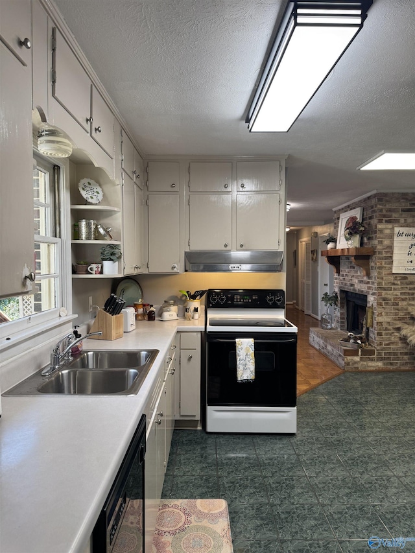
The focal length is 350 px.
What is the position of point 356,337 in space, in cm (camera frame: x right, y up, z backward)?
(214, -87, -498)

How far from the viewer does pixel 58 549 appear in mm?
670

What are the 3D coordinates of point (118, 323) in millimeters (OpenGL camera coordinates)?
(-641, -336, -2500)

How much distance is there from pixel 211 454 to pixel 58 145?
7.59ft

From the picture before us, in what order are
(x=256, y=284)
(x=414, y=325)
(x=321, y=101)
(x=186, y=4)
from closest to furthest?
(x=186, y=4), (x=321, y=101), (x=256, y=284), (x=414, y=325)

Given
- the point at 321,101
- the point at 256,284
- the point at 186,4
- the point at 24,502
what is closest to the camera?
the point at 24,502

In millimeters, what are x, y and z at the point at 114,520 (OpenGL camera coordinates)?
(-249, -653, -929)

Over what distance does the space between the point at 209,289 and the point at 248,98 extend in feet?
6.15

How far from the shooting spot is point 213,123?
249 centimetres

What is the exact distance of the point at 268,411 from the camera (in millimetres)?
2900

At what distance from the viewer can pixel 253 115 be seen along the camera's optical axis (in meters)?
2.24

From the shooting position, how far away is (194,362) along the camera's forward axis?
298 centimetres

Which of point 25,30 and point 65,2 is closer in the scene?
point 25,30

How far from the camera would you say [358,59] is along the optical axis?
169cm

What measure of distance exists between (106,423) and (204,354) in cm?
194

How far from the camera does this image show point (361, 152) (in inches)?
123

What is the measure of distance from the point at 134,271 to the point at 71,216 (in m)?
0.71

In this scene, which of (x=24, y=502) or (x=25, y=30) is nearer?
(x=24, y=502)

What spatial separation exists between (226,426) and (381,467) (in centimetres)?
117

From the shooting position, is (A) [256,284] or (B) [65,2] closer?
(B) [65,2]

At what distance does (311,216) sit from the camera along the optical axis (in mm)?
7309

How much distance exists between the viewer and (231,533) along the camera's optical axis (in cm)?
186

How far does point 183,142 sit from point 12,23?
1988 millimetres
